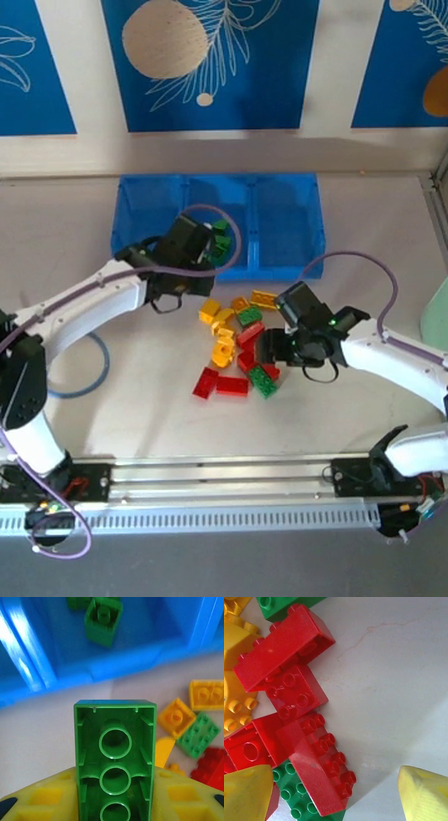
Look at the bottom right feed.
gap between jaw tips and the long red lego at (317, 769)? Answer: I estimate 2.4 centimetres.
